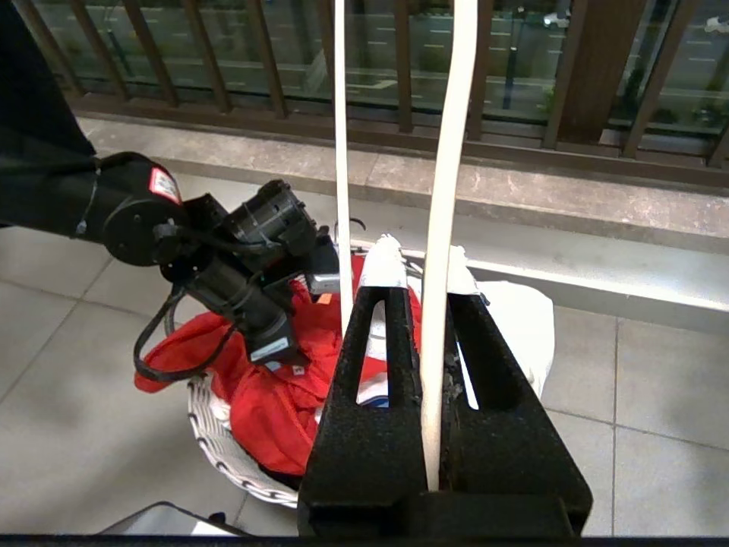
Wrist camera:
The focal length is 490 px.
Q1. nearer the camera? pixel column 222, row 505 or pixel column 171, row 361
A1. pixel column 171, row 361

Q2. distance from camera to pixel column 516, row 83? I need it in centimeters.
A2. 82

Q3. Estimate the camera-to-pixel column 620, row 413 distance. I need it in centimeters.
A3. 84

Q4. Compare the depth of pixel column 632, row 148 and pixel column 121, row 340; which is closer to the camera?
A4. pixel column 632, row 148

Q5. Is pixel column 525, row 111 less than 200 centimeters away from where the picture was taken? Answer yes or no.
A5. Yes

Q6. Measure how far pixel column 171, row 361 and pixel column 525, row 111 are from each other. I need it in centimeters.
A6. 69

